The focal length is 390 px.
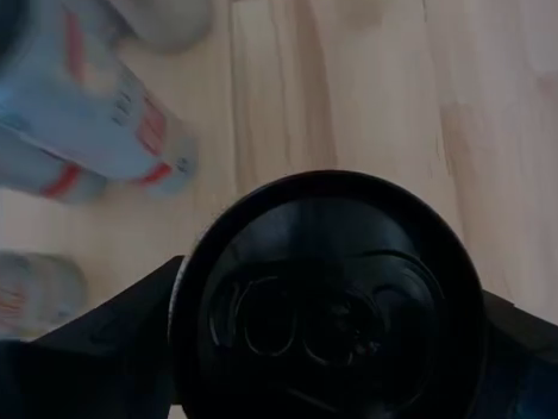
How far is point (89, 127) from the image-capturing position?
164 millimetres

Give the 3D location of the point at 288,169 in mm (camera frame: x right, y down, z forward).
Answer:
(10, -42, 413)

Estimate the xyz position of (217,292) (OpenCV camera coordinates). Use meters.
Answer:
(-0.013, 0.017, 0.079)

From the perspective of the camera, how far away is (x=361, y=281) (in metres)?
0.078

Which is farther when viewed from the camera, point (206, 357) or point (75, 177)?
point (75, 177)

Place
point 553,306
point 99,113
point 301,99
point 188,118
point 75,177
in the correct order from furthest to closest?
point 301,99 > point 553,306 > point 188,118 > point 75,177 > point 99,113

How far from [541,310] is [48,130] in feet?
1.335

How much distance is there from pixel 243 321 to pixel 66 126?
125 mm

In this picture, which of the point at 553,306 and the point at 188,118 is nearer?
the point at 188,118

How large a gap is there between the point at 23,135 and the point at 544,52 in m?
0.460

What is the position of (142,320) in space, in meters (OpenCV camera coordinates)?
(-0.024, 0.020, 0.068)

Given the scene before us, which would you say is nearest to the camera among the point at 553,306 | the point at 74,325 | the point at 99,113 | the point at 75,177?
the point at 74,325

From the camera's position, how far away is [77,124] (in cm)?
15.8

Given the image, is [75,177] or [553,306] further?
[553,306]

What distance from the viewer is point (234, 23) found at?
456 mm

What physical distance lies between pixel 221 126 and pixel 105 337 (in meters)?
0.226

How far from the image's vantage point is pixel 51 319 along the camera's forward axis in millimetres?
232

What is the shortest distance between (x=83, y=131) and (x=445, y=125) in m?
0.347

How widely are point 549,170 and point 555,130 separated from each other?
0.041 m

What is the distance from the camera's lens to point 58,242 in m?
0.276

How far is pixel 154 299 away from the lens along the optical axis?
2.99 inches

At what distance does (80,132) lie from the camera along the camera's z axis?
163 mm

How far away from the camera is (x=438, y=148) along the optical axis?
0.392 meters
